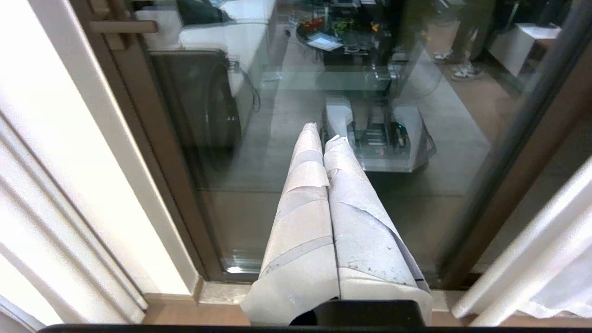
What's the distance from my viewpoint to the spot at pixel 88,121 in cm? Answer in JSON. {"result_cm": 62.8}
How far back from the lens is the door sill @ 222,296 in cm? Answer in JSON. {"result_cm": 124.7}
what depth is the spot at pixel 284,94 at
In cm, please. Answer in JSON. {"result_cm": 67.6}
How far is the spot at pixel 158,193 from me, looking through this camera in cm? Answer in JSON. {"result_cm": 92.0}
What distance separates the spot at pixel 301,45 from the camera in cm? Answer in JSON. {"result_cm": 59.7}
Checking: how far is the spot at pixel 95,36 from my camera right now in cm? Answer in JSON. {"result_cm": 58.3}
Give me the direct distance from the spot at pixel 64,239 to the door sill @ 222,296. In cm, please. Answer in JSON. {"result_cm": 63.5}
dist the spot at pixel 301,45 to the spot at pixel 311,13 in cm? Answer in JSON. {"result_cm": 6.3}
